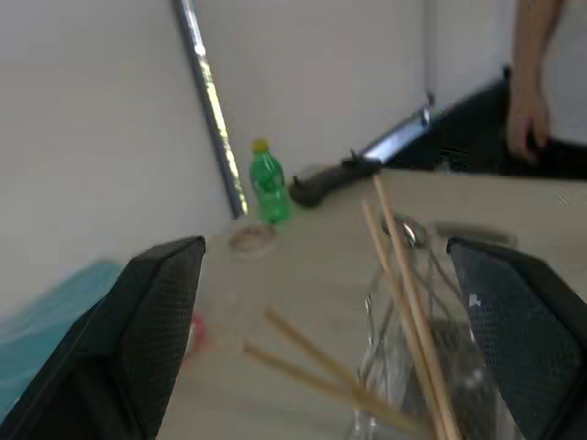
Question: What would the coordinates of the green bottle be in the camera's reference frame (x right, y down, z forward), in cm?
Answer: (-4.8, -8.7, 65.6)

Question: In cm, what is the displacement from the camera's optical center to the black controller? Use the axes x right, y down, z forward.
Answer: (3.1, -5.5, 72.1)

